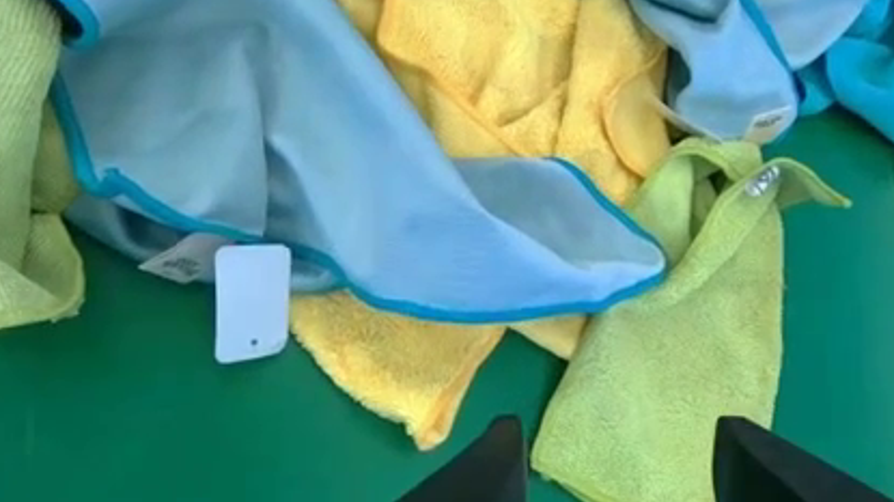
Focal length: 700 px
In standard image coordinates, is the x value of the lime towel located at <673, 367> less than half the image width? no
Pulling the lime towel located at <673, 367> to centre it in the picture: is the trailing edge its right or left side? right
